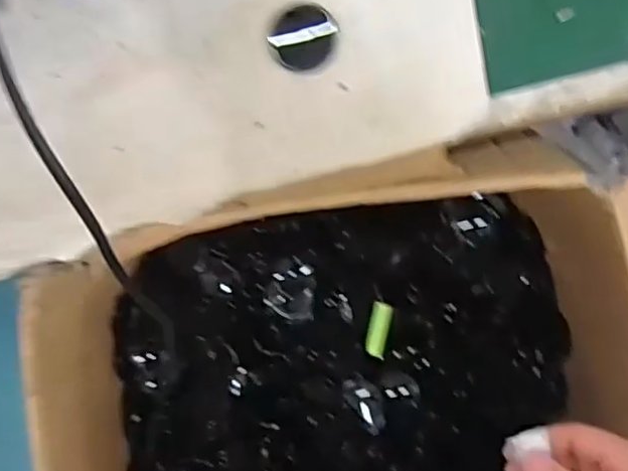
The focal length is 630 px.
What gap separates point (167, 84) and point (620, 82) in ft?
0.84

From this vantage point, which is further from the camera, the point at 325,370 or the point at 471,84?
the point at 325,370

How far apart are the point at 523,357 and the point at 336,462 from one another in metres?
0.19

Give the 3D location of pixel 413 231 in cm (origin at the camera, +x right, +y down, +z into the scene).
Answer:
(9.0, -0.4, 59.8)

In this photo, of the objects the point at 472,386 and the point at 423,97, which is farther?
the point at 472,386

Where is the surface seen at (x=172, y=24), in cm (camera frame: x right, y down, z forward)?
(-8.2, -12.3, 35.7)

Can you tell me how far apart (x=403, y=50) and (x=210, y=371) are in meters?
0.34

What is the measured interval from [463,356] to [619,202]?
25.4cm

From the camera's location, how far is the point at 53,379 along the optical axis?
16.59 inches

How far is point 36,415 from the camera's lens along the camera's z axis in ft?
1.32

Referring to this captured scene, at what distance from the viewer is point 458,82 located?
0.35m

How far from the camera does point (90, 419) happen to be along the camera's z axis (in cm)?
48.3

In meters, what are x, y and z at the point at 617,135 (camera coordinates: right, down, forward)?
(0.437, -0.147, 0.958)

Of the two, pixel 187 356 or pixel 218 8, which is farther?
pixel 187 356

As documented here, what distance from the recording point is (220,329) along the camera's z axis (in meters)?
0.58

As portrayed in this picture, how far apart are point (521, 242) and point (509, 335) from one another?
8.7 cm

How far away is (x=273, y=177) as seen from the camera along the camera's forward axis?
1.203 ft

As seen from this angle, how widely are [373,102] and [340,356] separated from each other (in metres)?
0.31

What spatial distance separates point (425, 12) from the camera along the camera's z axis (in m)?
0.35

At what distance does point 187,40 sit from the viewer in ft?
1.17

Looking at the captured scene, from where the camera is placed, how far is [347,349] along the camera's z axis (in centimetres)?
60.7
